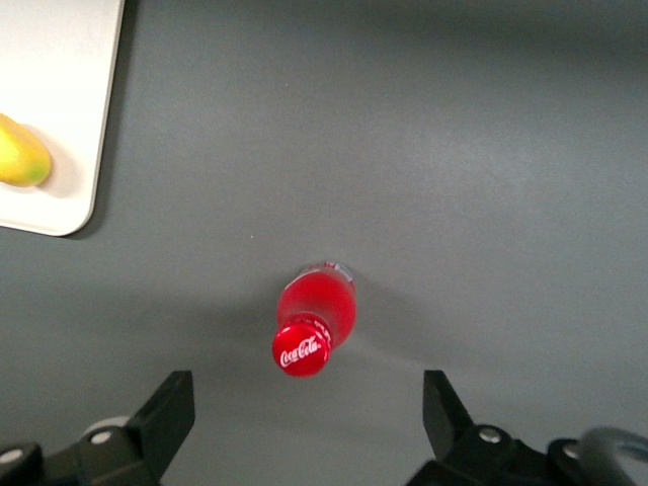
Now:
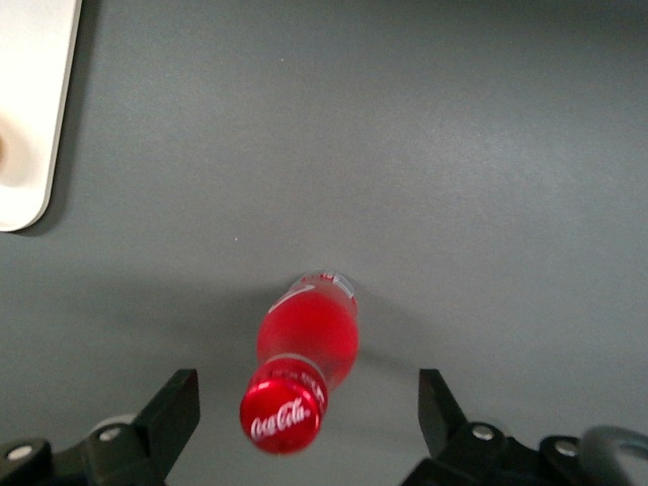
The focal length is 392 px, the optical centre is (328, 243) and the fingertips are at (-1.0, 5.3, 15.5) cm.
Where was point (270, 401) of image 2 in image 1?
[293, 339]
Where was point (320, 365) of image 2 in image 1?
[327, 320]
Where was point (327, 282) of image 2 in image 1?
[330, 268]
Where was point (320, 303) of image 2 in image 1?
[325, 281]
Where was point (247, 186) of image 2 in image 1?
[260, 192]
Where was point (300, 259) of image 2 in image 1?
[306, 253]
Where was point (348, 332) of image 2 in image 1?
[348, 303]
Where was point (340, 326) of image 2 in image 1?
[341, 298]
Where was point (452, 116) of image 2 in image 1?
[431, 128]
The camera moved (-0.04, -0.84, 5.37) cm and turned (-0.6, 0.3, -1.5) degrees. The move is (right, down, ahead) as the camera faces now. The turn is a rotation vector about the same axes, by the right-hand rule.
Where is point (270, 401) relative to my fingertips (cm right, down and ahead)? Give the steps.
Match in image 1: (293, 339)
Lens distortion: small
Without the rotation = (293, 339) rotated by (0.6, -0.3, 1.5) degrees = (289, 334)
Parallax in y = 334 - 401 = -67 px
Pixels from centre = 334 - 243 = 91 px
Depth = (focal length · move down - pixels from centre · move ahead) / parallax = (392 · (-0.84) - 91 · 5.37) / (-67) = (-329.28 - 488.67) / (-67) = -817.95 / (-67) = 12.2 cm
Right of the camera = (x - centre x) · depth / focal length = (270 - 328) · 12.2 / 392 = -1.8 cm
Down from the camera = (y - centre y) · depth / focal length = (401 - 243) · 12.2 / 392 = 4.9 cm
Offset = (right, down, depth) - fingertips = (-1.8, 4.9, 12.2) - (-1.0, 5.3, 15.5) = (-0.8, -0.4, -3.3) cm
Would the fingertips close on that exact spot? maybe
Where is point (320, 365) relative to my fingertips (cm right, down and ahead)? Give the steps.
Match in image 1: (327, 320)
Lens distortion: small
Without the rotation = (327, 320) rotated by (0.6, -0.3, 1.5) degrees = (323, 316)
Parallax in y = 316 - 365 = -49 px
Pixels from centre = 316 - 243 = 73 px
Depth = (focal length · move down - pixels from centre · move ahead) / parallax = (392 · (-0.84) - 73 · 5.37) / (-49) = (-329.28 - 392.01) / (-49) = -721.29 / (-49) = 14.7 cm
Right of the camera = (x - centre x) · depth / focal length = (320 - 328) · 14.7 / 392 = -0.3 cm
Down from the camera = (y - centre y) · depth / focal length = (365 - 243) · 14.7 / 392 = 4.6 cm
Offset = (right, down, depth) - fingertips = (-0.3, 4.6, 14.7) - (-1.0, 5.3, 15.5) = (0.7, -0.7, -0.8) cm
Would the fingertips close on that exact spot? yes
